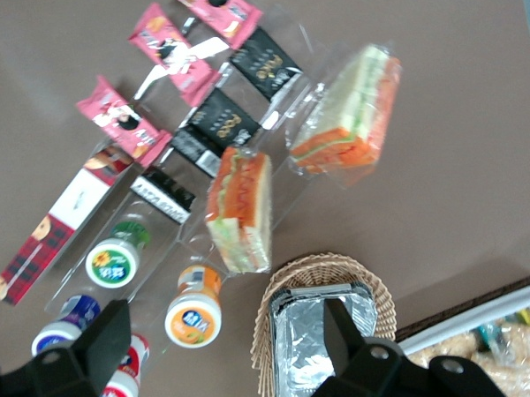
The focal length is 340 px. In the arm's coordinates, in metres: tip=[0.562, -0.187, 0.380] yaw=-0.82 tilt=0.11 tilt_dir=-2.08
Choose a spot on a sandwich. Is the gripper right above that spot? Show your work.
Sandwich: pixel (242, 211)
Spot straight below the gripper: (234, 210)
Error right in the image ≈ 0.006 m
Error up in the image ≈ -0.002 m
Image right, in the arm's axes = (cos(yaw), sin(yaw)) = (cos(-0.82), sin(-0.82)) = (0.682, -0.731)
Image up, in the arm's axes = (-sin(yaw), cos(yaw)) = (0.731, 0.682)
Move = error right × image right + error up × image up = 0.006 × (0.682, -0.731) + (-0.002) × (0.731, 0.682) = (0.003, -0.006) m
Target = tip + move = (0.562, -0.187) + (0.003, -0.006) = (0.565, -0.193) m
Length of the move = √(0.003² + (-0.006)²) = 0.007 m
Lined up (within 0.02 m)? 0.007 < 0.02, so yes
